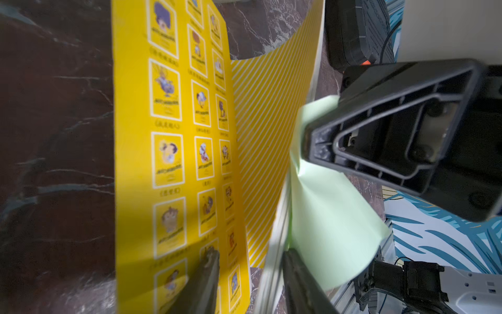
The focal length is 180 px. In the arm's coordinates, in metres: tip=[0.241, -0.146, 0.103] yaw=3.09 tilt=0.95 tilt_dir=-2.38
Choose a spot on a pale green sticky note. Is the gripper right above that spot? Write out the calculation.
Pale green sticky note: pixel (338, 230)
Where the gripper would land: (250, 255)
Offset right in the picture ≈ 0.019 m
Offset up in the picture ≈ 0.015 m
Picture right, in the arm's axes = (cos(yaw), sin(yaw)) = (cos(3.09), sin(3.09)) = (-0.999, 0.052)
Picture up, in the arm's axes = (-sin(yaw), cos(yaw)) = (-0.052, -0.999)
Move = offset right · picture right + offset up · picture up = 0.019 · (-0.999, 0.052) + 0.015 · (-0.052, -0.999) = (-0.020, -0.014) m
New position = tip + move = (0.241, -0.146) + (-0.020, -0.014) = (0.221, -0.160) m
Length of the move = √((-0.020)² + (-0.014)²) = 0.024 m
Lined up (within 0.02 m)? 0.024 ≥ 0.02, so no
